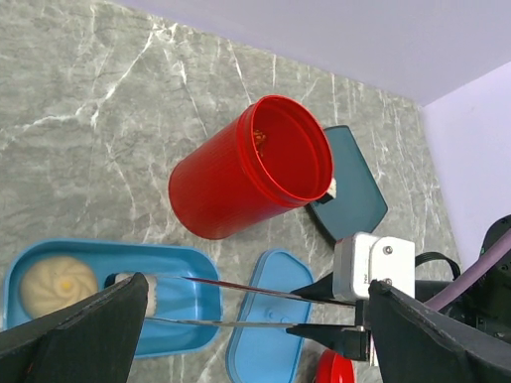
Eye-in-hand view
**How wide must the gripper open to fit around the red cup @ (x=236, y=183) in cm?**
9.6 cm

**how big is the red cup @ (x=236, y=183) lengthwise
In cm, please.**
18.1 cm

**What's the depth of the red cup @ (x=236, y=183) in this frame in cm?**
35.7 cm

